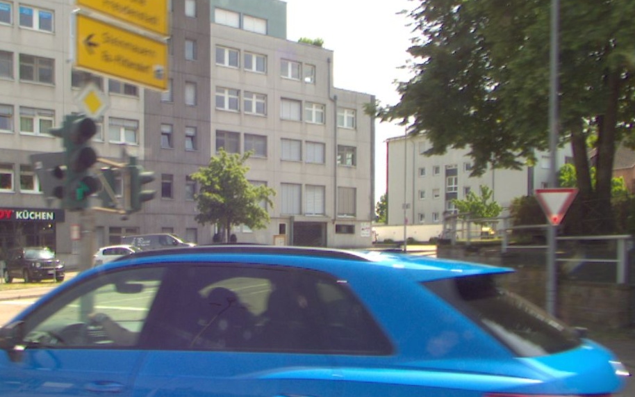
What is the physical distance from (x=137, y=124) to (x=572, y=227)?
30.0 m

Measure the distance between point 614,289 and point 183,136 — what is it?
37.5 meters

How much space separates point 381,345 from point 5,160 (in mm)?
40593

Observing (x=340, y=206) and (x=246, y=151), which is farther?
(x=340, y=206)

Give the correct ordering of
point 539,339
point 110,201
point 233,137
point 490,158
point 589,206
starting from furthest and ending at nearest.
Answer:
point 233,137 → point 490,158 → point 589,206 → point 110,201 → point 539,339

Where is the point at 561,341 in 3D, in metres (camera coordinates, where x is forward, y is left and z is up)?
(2.60, -0.86, -0.50)

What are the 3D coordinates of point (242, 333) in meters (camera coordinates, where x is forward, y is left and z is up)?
(3.47, 0.38, -0.66)

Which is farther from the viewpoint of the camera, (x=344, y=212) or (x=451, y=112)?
(x=344, y=212)

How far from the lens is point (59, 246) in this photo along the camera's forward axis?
4059 cm

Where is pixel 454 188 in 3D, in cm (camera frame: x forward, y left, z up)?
(8413, -1558, 98)

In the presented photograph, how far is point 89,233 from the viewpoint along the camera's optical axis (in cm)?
4228

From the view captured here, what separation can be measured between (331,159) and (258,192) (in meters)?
16.2

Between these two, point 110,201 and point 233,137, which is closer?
point 110,201

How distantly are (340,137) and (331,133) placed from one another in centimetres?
100

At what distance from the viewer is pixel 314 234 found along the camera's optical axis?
56.0m

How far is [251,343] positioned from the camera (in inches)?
134

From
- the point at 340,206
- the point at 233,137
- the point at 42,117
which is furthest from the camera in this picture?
the point at 340,206

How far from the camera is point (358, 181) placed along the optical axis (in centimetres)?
6008

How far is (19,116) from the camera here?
39.3 m

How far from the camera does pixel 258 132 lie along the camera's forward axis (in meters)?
52.6

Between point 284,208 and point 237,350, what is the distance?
2007 inches

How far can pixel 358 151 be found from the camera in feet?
198

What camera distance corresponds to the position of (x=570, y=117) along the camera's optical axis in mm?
16631
